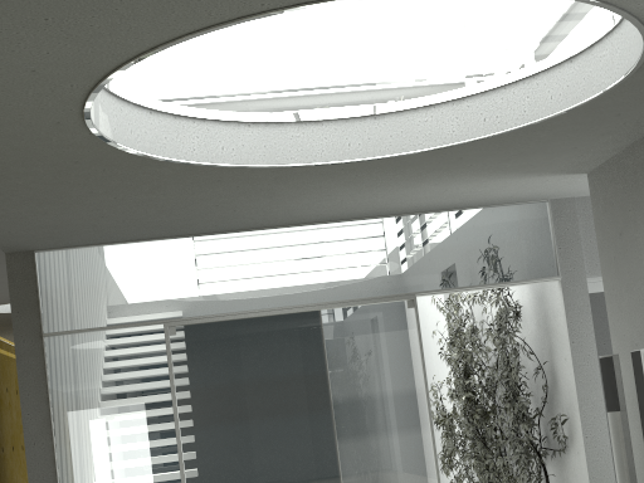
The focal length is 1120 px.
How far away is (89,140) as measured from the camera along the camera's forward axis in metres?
5.19

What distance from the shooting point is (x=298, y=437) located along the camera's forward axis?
771 centimetres

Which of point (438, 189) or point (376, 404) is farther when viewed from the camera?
point (376, 404)

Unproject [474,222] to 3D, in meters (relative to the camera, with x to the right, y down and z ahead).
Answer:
(1.12, -0.14, 8.15)

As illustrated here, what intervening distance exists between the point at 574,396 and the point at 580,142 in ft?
7.81

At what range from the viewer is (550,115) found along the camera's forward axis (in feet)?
18.8

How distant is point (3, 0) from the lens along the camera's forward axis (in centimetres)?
352

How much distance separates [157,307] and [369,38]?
3336 mm

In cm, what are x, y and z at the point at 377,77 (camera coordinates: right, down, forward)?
(28, -82, 568)

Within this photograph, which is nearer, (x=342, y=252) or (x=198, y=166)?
(x=198, y=166)

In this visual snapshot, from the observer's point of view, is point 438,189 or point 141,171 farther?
point 438,189

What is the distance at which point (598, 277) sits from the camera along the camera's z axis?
27.2ft

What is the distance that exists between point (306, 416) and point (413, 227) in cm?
158

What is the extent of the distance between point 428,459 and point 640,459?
60.9 inches

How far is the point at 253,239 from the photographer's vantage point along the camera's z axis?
796cm

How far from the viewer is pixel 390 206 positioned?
7763 millimetres

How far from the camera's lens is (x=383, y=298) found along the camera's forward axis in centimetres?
792

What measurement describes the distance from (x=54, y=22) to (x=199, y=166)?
2236mm

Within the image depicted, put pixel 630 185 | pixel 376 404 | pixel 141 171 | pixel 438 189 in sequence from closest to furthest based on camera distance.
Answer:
pixel 141 171 < pixel 630 185 < pixel 438 189 < pixel 376 404

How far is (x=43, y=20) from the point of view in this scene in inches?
146

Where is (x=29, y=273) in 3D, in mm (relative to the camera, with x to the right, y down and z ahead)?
(-2002, 225, 7759)

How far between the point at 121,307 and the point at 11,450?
39.9 feet

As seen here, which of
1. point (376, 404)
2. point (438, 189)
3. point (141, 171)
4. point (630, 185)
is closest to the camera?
point (141, 171)
